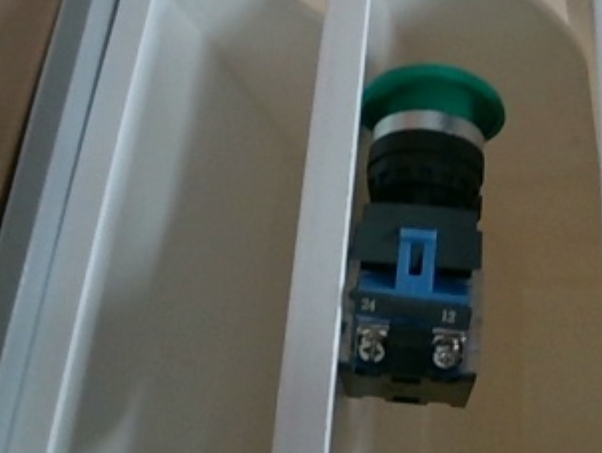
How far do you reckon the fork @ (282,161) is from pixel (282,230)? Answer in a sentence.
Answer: The camera can't see the fork from here.
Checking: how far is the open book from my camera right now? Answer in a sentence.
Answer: The camera can't see the open book from here.
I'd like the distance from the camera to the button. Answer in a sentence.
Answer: From where the picture was taken, the button is about 17.4 cm away.
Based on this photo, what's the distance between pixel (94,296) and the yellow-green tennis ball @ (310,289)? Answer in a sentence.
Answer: I can't find the yellow-green tennis ball in this picture.
